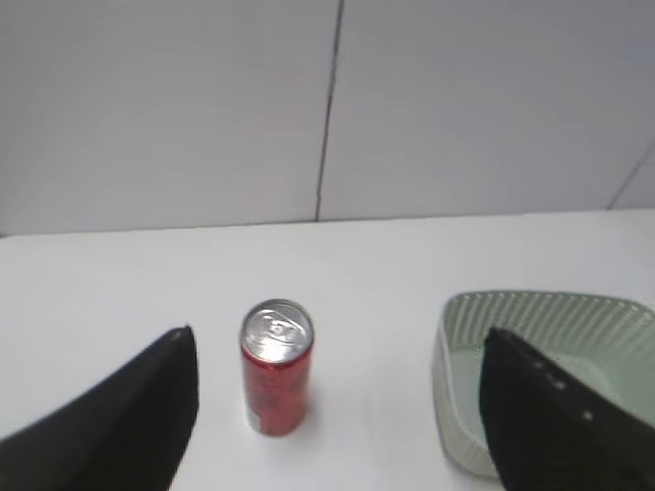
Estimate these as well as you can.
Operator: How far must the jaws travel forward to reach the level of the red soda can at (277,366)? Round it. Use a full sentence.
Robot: The forward offset of the red soda can at (277,366) from the gripper's fingertips along the gripper's pointing direction is 0.20 meters.
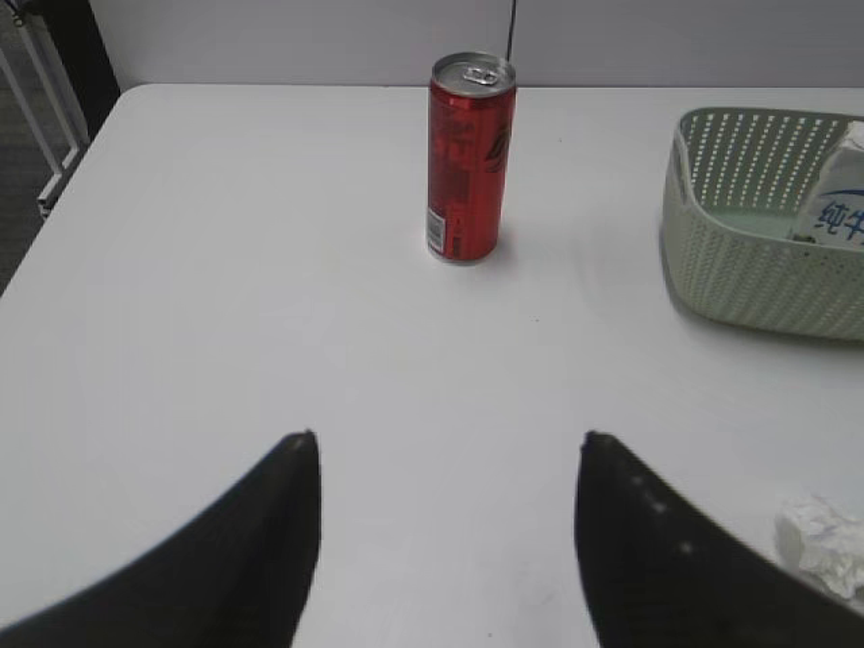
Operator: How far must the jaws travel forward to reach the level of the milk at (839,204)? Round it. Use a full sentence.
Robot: The forward offset of the milk at (839,204) from the gripper's fingertips along the gripper's pointing direction is 0.35 meters.
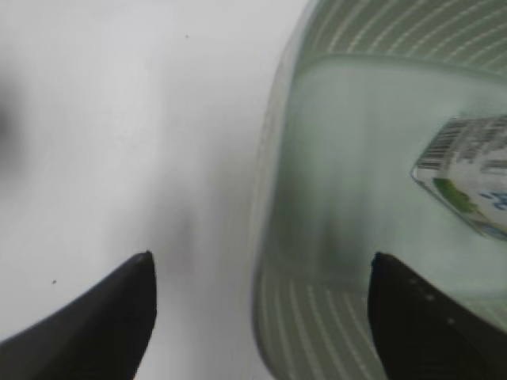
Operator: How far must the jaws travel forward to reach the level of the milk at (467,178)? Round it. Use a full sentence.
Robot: The forward offset of the milk at (467,178) from the gripper's fingertips along the gripper's pointing direction is 0.06 meters.
